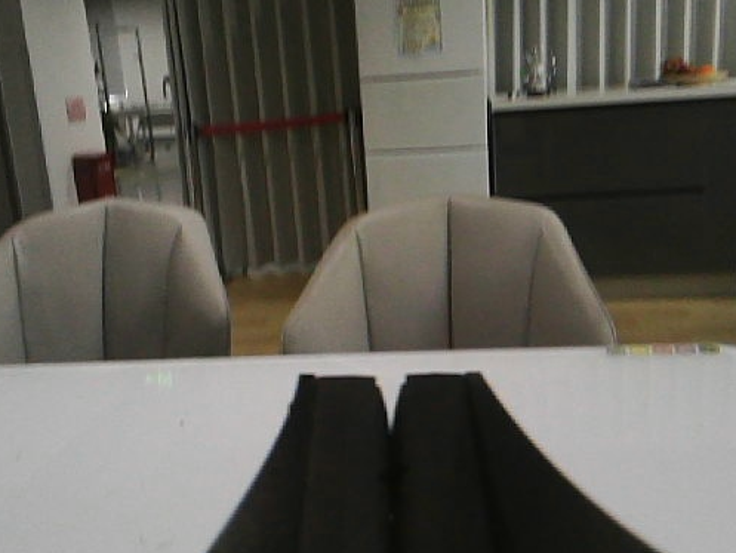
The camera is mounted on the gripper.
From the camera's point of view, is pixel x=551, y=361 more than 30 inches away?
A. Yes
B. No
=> A.
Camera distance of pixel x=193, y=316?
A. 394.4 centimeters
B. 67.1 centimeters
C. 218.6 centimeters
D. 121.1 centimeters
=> D.
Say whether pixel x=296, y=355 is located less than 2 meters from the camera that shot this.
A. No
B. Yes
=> B.
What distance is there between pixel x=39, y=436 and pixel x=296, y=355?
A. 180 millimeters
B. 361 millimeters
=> B.
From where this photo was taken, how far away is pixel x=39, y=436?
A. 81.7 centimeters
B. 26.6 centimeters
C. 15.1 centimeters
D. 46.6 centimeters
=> A.
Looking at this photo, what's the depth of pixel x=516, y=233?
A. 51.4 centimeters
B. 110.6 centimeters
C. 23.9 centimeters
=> B.
